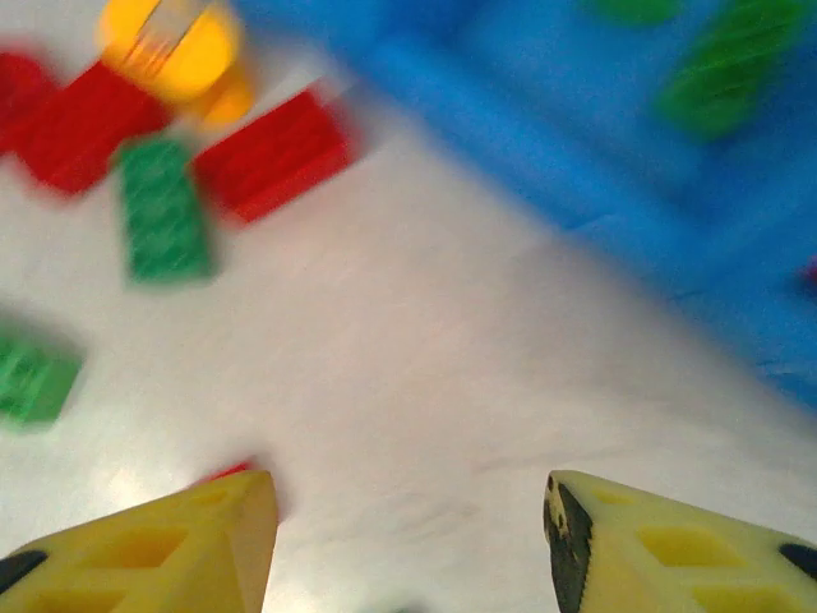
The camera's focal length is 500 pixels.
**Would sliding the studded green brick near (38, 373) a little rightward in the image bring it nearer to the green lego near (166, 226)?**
yes

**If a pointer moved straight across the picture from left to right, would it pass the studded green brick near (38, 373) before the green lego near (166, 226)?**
yes

